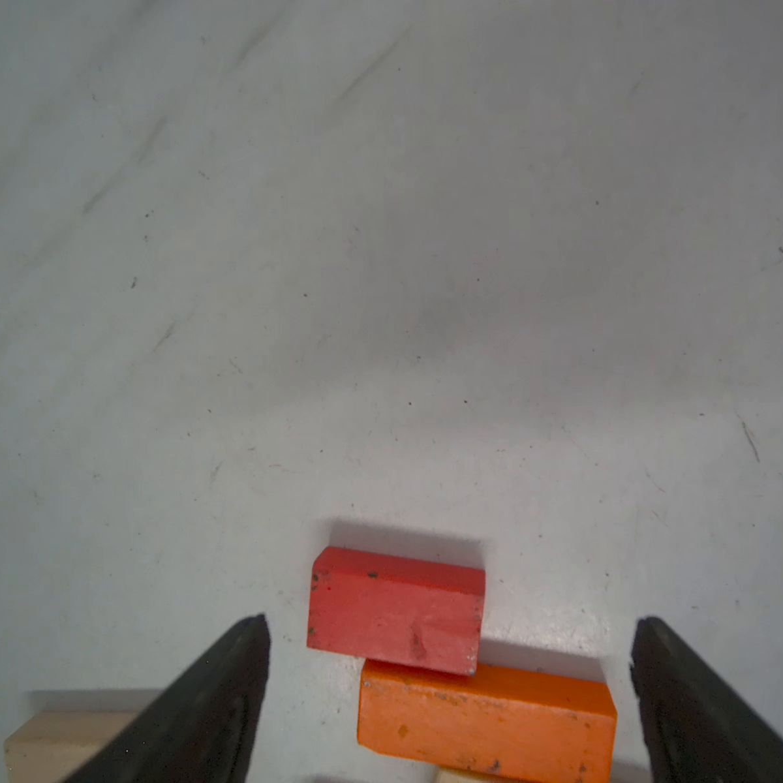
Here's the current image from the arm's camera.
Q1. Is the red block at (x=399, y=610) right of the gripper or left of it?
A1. left

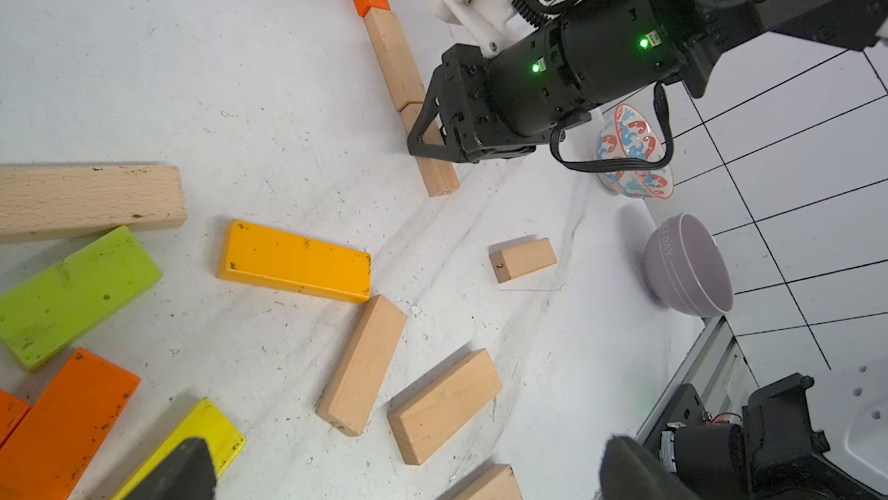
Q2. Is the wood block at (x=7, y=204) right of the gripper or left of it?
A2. left

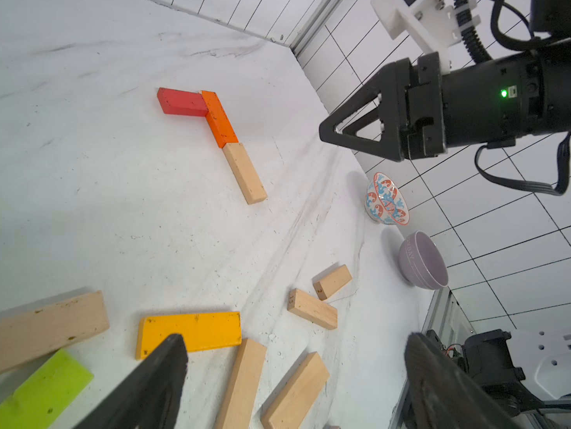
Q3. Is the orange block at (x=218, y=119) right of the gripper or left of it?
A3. left

